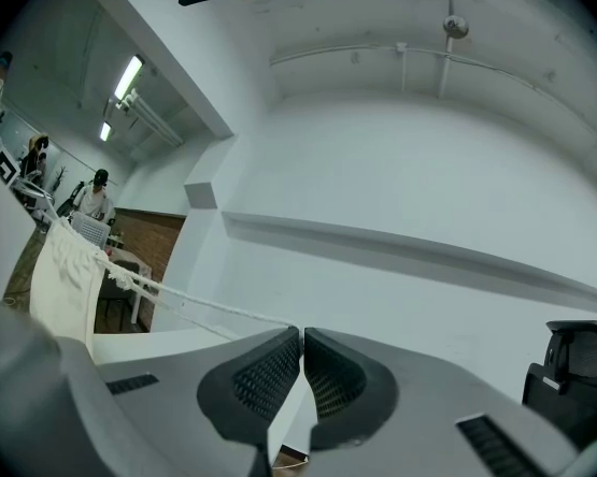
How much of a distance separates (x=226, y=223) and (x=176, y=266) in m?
0.547

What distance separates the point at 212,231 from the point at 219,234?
0.252ft

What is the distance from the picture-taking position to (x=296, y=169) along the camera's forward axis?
111.1cm

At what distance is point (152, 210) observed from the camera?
6.078 feet

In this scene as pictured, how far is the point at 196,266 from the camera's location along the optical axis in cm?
106.4

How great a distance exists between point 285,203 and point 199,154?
1.762 m

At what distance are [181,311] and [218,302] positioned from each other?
288 millimetres

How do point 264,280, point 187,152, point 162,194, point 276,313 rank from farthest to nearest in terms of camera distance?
point 187,152, point 162,194, point 264,280, point 276,313

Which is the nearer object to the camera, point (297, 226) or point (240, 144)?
point (297, 226)

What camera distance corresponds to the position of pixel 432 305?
678 mm

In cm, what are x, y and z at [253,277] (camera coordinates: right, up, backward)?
(-31.7, -27.4, -109.0)

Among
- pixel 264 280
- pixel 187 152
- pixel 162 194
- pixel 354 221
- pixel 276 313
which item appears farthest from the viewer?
pixel 187 152

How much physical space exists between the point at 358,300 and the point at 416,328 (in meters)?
0.359

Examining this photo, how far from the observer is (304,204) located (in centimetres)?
97.7

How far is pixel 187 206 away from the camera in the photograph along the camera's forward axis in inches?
58.86

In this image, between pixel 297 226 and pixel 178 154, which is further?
pixel 178 154

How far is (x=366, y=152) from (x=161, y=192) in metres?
2.600

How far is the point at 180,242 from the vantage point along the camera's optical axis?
122.6cm

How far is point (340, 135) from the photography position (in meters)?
1.107

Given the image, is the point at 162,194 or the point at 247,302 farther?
the point at 162,194

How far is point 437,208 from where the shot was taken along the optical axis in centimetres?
70.8

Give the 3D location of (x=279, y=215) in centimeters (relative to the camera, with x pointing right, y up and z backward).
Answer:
(-12.2, 14.6, -101.0)

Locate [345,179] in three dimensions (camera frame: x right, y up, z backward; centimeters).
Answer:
(29.1, 36.4, -94.9)
